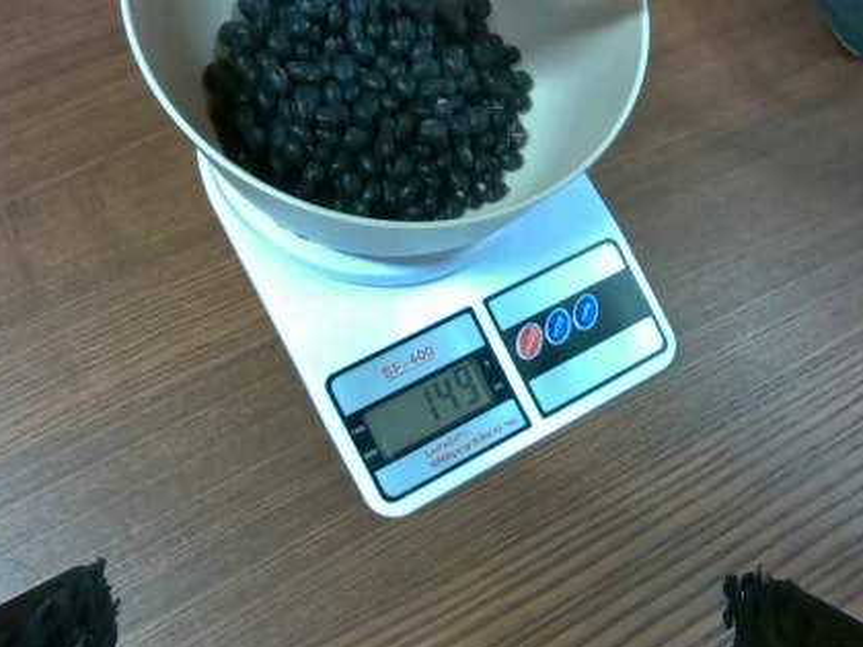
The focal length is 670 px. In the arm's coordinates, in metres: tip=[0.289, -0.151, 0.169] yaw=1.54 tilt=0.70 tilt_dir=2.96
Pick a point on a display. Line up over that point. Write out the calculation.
Display: at (453, 393)
Where the gripper would land: (382, 559)
Offset right in the picture ≈ 0.026 m
Offset up in the picture ≈ 0.066 m
Picture right, in the arm's axes = (cos(yaw), sin(yaw)) = (cos(1.54), sin(1.54)) = (0.031, 1.000)
Picture up, in the arm's axes = (-sin(yaw), cos(yaw)) = (-1.000, 0.031)
Move = offset right × picture right + offset up × picture up = 0.026 × (0.031, 1.000) + 0.066 × (-1.000, 0.031) = (-0.065, 0.028) m
New position = tip + move = (0.289, -0.151) + (-0.065, 0.028) = (0.224, -0.123) m
Length of the move = √((-0.065)² + 0.028²) = 0.071 m
Lined up to begin with (within 0.02 m)? 0.071 ≥ 0.02, so no
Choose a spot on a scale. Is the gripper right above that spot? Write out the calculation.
Scale: at (463, 348)
Where the gripper would land: (382, 559)
Offset right in the picture ≈ 0.029 m
Offset up in the picture ≈ 0.084 m
Picture right, in the arm's axes = (cos(yaw), sin(yaw)) = (cos(1.54), sin(1.54)) = (0.031, 1.000)
Picture up, in the arm's axes = (-sin(yaw), cos(yaw)) = (-1.000, 0.031)
Move = offset right × picture right + offset up × picture up = 0.029 × (0.031, 1.000) + 0.084 × (-1.000, 0.031) = (-0.083, 0.032) m
New position = tip + move = (0.289, -0.151) + (-0.083, 0.032) = (0.206, -0.119) m
Length of the move = √((-0.083)² + 0.032²) = 0.089 m
Lined up (within 0.02 m)? 0.089 ≥ 0.02, so no
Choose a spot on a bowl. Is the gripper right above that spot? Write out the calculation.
Bowl: at (582, 37)
Where the gripper would land: (382, 559)
Offset right in the picture ≈ 0.068 m
Offset up in the picture ≈ 0.194 m
Picture right, in the arm's axes = (cos(yaw), sin(yaw)) = (cos(1.54), sin(1.54)) = (0.031, 1.000)
Picture up, in the arm's axes = (-sin(yaw), cos(yaw)) = (-1.000, 0.031)
Move = offset right × picture right + offset up × picture up = 0.068 × (0.031, 1.000) + 0.194 × (-1.000, 0.031) = (-0.192, 0.074) m
New position = tip + move = (0.289, -0.151) + (-0.192, 0.074) = (0.097, -0.077) m
Length of the move = √((-0.192)² + 0.074²) = 0.206 m
Lined up (within 0.02 m)? 0.206 ≥ 0.02, so no
